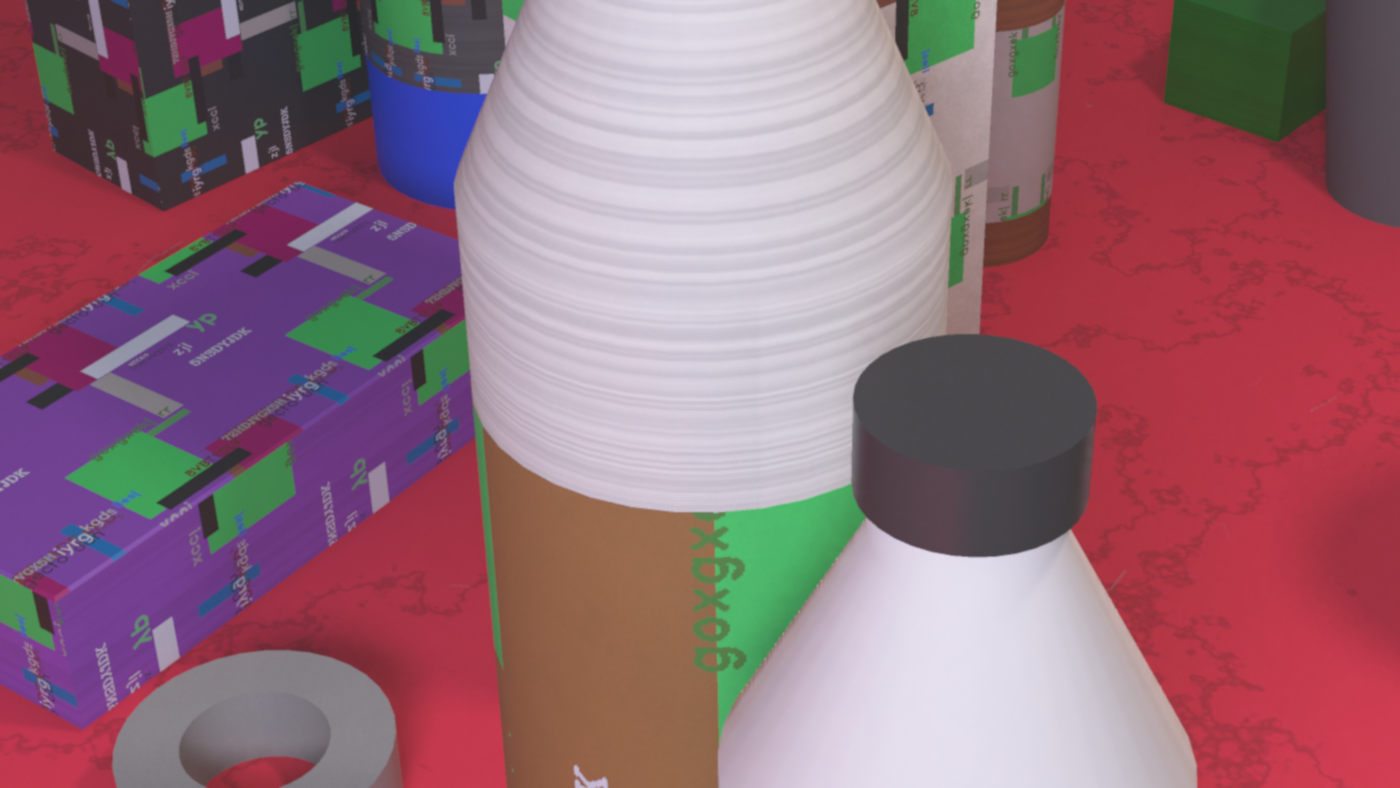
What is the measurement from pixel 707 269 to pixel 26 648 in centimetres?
26.5

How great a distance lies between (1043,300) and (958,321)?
6.82 inches

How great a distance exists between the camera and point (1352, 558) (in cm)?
58.6

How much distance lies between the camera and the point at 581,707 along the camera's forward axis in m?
0.39

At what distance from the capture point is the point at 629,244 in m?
0.34

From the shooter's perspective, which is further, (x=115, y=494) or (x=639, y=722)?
(x=115, y=494)

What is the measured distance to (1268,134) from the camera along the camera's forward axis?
76.1cm

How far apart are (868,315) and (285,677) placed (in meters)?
0.23

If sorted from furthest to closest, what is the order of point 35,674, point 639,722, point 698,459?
point 35,674, point 639,722, point 698,459

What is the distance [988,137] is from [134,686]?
0.757ft

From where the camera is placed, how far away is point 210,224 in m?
0.73

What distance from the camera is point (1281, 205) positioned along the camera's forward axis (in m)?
0.73

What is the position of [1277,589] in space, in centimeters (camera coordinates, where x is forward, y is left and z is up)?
(57.6, -13.8, -4.7)

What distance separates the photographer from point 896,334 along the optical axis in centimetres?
35.5

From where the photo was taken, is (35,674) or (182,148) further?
(182,148)

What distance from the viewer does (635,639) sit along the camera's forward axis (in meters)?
0.37

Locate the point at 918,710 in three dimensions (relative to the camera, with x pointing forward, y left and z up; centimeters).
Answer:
(30.1, -2.7, -4.0)
